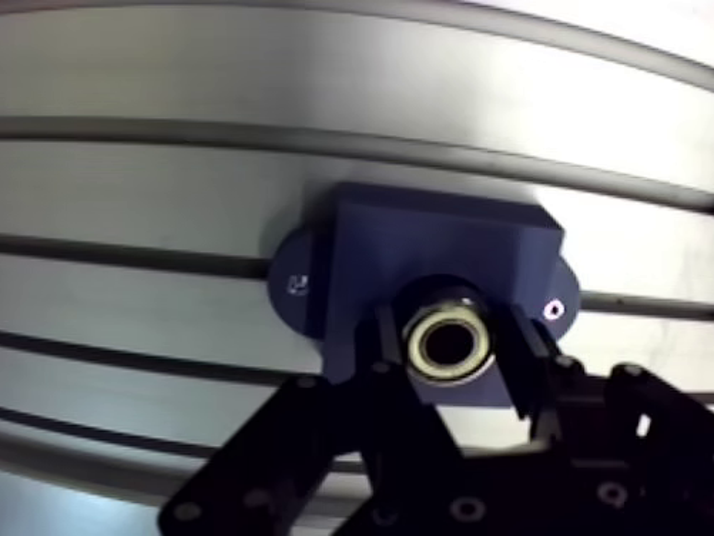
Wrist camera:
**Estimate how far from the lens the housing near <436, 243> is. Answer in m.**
About 0.173 metres.

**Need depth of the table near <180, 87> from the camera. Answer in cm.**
About 17.3 centimetres.

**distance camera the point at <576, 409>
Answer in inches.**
About 4.3 inches.

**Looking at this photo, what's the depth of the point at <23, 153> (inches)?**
About 7.1 inches.

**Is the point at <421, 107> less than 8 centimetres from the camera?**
No.

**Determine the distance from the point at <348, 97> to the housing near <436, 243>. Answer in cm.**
About 5.6 centimetres.

